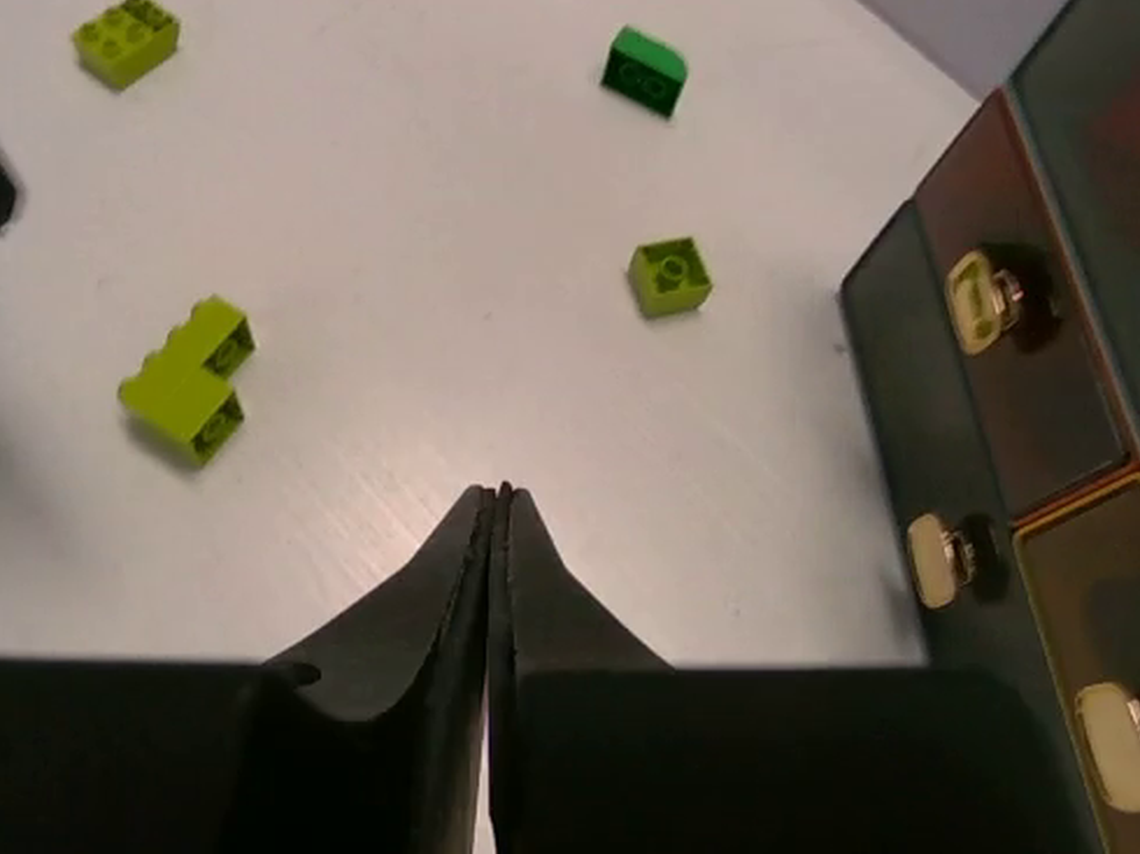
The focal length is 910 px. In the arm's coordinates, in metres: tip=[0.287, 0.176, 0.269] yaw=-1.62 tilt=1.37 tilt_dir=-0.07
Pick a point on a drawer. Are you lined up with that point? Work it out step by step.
Drawer: at (1034, 371)
Where the gripper would land, going straight down: (438, 736)
Offset right in the image ~ 0.214 m
Offset up in the image ~ 0.120 m
Image right, in the arm's axes = (cos(yaw), sin(yaw)) = (cos(-1.62), sin(-1.62)) = (-0.049, -0.999)
Image up, in the arm's axes = (-sin(yaw), cos(yaw)) = (0.999, -0.049)
Move = offset right * image right + offset up * image up = 0.214 * (-0.049, -0.999) + 0.120 * (0.999, -0.049) = (0.109, -0.220) m
New position = tip + move = (0.287, 0.176) + (0.109, -0.220) = (0.396, -0.044) m
Length of the move = sqrt(0.109**2 + (-0.220)**2) = 0.246 m
Lined up (within 0.02 m)? 0.246 >= 0.02, so no
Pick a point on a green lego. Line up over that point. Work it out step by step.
Green lego: at (129, 40)
Where the gripper would land, going straight down: (438, 736)
Offset right in the image ~ -0.187 m
Offset up in the image ~ 0.342 m
Image right, in the arm's axes = (cos(yaw), sin(yaw)) = (cos(-1.62), sin(-1.62)) = (-0.049, -0.999)
Image up, in the arm's axes = (-sin(yaw), cos(yaw)) = (0.999, -0.049)
Move = offset right * image right + offset up * image up = -0.187 * (-0.049, -0.999) + 0.342 * (0.999, -0.049) = (0.351, 0.170) m
New position = tip + move = (0.287, 0.176) + (0.351, 0.170) = (0.638, 0.346) m
Length of the move = sqrt(0.351**2 + 0.170**2) = 0.390 m
Lined up before moving (within 0.02 m)? 0.390 >= 0.02, so no
